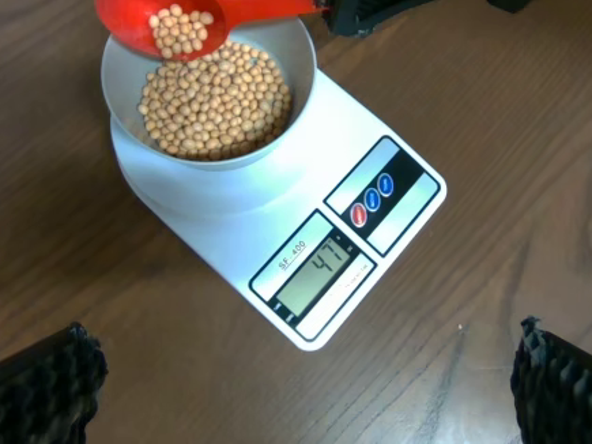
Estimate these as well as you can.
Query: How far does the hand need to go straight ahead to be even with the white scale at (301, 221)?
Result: ~184 mm
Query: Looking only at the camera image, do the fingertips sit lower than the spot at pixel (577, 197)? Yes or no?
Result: yes
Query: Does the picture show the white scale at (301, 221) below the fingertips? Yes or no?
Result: no
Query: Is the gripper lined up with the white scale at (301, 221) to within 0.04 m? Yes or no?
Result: no
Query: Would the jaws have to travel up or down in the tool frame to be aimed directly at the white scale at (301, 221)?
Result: down
